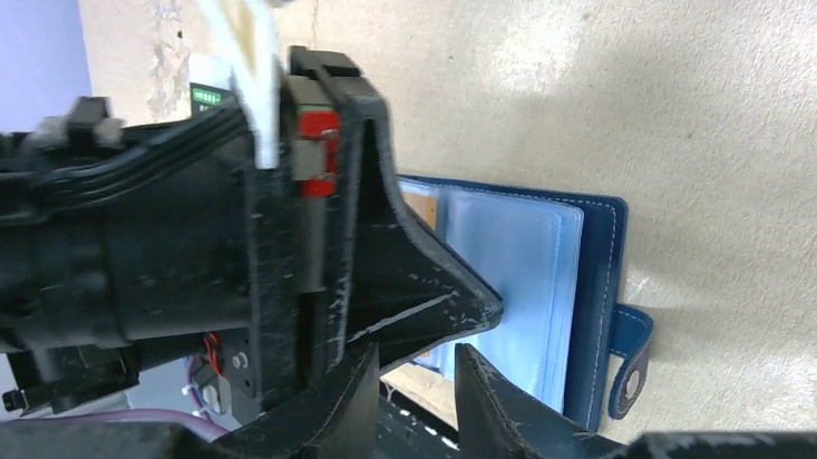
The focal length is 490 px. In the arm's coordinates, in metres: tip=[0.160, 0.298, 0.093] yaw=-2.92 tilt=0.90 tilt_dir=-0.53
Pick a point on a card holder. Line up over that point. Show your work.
Card holder: at (610, 328)
Spot straight below the gripper: (531, 307)
Offset right in the picture ≈ 0.029 m
Offset up in the picture ≈ -0.004 m
Picture right, in the arm's axes = (cos(yaw), sin(yaw)) = (cos(-2.92), sin(-2.92)) = (-0.976, -0.220)
Picture up, in the arm's axes = (-sin(yaw), cos(yaw)) = (0.220, -0.976)
Move = offset right · picture right + offset up · picture up = 0.029 · (-0.976, -0.220) + (-0.004) · (0.220, -0.976) = (-0.029, -0.002) m
Goal = tip + move = (0.160, 0.298) + (-0.029, -0.002) = (0.131, 0.296) m
Length of the move = √((-0.029)² + (-0.002)²) = 0.029 m
Lined up before moving (within 0.02 m)? 0.029 ≥ 0.02, so no
